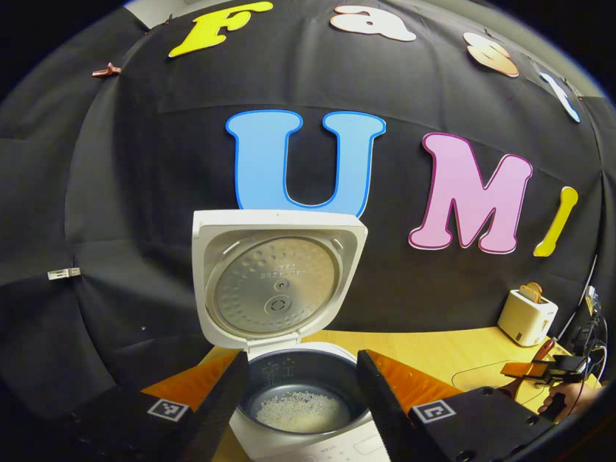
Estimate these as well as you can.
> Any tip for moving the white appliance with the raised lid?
Keep it level so the white grains inside don't spill.
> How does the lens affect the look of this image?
It's a wide fisheye view, with strong curved distortion and dark corners.
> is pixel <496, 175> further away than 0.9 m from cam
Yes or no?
No.
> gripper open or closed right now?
Open
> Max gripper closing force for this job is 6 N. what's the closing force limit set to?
6 N
